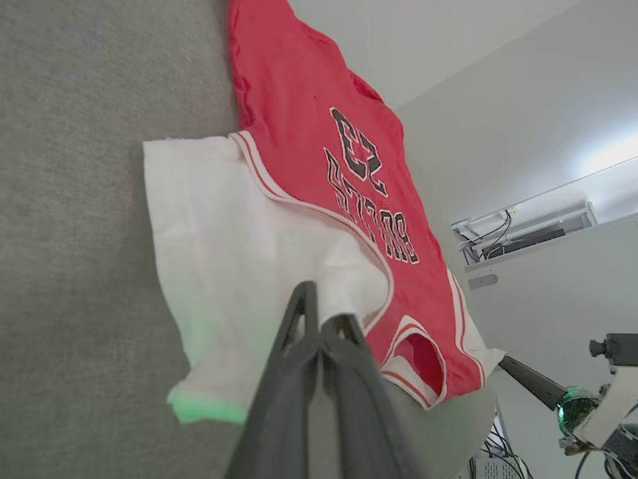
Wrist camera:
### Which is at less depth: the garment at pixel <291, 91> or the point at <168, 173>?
the point at <168, 173>

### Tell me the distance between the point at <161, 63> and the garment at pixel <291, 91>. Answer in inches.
4.6 in

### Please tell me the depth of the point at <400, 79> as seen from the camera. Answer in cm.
70.0 cm

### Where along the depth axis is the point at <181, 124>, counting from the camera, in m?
0.185 m

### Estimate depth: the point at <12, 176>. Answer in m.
0.122 m

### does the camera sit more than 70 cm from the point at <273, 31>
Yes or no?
no

